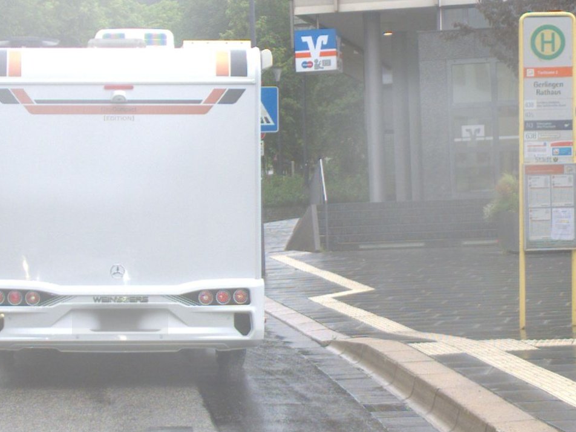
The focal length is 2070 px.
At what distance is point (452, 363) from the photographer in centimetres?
1620

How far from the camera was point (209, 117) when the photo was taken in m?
15.7

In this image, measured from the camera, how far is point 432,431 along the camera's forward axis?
13496mm

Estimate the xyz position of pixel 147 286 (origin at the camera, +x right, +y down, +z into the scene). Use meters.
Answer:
(-1.06, 0.53, 15.62)

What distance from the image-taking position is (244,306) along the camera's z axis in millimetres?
15621

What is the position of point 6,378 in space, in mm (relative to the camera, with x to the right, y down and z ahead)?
(-2280, 1306, 16719)

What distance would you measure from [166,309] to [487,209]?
2651cm

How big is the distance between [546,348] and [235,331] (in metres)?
2.76

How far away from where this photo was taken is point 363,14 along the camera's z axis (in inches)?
2122

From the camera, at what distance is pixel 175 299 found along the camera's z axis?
51.1 feet

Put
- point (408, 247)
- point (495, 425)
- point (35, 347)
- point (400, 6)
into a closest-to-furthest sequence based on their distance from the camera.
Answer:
point (495, 425) → point (35, 347) → point (408, 247) → point (400, 6)

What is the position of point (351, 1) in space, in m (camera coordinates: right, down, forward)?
(1.58, -5.31, 51.76)

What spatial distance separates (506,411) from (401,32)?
43161mm

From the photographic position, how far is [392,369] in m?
17.1

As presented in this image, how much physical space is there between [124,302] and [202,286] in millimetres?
610

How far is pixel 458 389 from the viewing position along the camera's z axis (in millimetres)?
14238

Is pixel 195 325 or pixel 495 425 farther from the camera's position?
pixel 195 325

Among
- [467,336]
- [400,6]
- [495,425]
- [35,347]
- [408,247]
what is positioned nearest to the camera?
[495,425]

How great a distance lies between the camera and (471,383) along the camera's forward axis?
1464 centimetres

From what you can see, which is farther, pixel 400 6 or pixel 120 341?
pixel 400 6

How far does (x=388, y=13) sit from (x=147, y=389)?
3782 centimetres

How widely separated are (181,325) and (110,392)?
29.0 inches

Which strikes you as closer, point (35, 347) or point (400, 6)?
point (35, 347)
